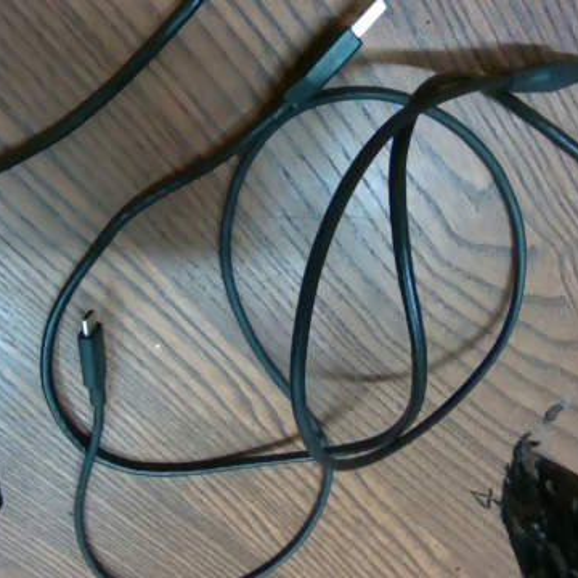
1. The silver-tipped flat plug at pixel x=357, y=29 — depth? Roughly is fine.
about 6 in
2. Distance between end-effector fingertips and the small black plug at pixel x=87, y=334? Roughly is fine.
about 5 in
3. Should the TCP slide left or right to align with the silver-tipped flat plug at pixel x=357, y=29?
right
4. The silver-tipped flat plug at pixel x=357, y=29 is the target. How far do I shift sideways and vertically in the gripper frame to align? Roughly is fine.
1 in right, then 3 in up
